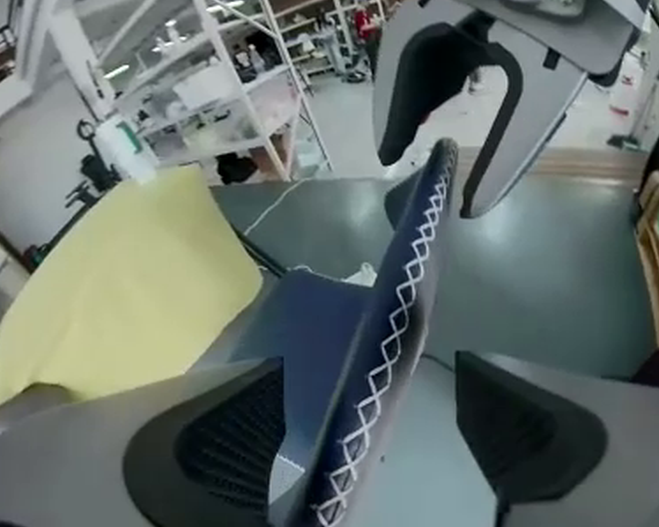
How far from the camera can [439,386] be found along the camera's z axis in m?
0.751

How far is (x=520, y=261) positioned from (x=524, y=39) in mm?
1037

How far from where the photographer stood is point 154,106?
1.936 m

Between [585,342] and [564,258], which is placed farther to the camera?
[564,258]

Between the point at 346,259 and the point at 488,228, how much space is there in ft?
2.202

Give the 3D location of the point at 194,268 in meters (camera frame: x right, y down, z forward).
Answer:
(-0.365, 0.020, 0.705)

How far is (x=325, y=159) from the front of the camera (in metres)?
2.344

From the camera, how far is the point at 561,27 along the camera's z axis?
0.063 metres

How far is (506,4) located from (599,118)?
9.924 ft

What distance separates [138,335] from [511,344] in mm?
1045

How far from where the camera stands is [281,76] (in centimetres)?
177.1

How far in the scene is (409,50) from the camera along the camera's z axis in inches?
4.44

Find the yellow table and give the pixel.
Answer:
(104, 291)

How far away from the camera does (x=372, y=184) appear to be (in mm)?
1548

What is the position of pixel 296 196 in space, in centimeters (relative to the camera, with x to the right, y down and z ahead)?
(-22.6, -44.7, 176.4)

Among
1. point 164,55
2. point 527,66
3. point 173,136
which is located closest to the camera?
point 527,66

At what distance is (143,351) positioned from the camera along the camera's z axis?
0.598 metres

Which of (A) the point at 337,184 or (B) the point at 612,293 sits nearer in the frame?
(B) the point at 612,293
